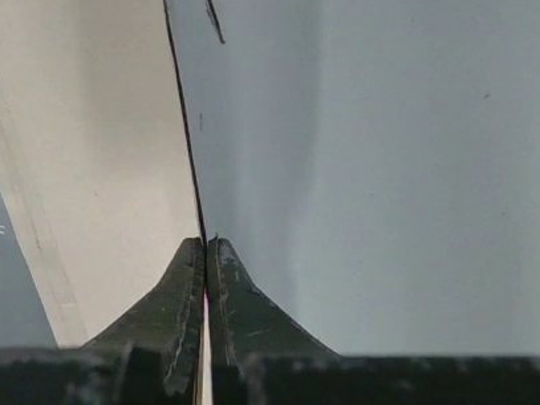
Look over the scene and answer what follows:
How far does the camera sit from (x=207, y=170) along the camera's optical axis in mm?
317

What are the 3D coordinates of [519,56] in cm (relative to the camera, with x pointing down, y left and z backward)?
(-7.7, -13.0, -31.2)

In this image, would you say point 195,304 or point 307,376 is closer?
point 307,376

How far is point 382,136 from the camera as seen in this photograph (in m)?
0.31

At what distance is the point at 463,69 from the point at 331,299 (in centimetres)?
14.1

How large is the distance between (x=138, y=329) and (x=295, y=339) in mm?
24

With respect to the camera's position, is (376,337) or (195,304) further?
(376,337)

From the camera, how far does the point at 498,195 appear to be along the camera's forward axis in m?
0.31

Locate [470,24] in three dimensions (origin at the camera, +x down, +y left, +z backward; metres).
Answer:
(-0.095, -0.106, -0.315)

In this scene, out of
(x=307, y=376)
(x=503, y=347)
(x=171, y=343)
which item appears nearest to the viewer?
(x=307, y=376)

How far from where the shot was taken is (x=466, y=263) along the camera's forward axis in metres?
0.31

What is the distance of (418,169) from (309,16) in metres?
0.10

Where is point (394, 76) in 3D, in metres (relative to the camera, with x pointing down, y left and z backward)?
(-0.068, -0.066, -0.315)

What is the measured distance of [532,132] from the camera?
1.013ft

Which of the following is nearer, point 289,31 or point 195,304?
point 195,304

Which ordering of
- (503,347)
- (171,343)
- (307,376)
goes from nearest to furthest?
(307,376) → (171,343) → (503,347)

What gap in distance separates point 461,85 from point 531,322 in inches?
4.95

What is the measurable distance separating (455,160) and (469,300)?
2.86 inches

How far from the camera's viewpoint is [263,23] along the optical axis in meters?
0.32

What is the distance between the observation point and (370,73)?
0.32 metres

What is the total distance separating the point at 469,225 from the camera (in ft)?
1.01

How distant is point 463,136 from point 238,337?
0.26 m

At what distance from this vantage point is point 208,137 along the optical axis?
1.043ft
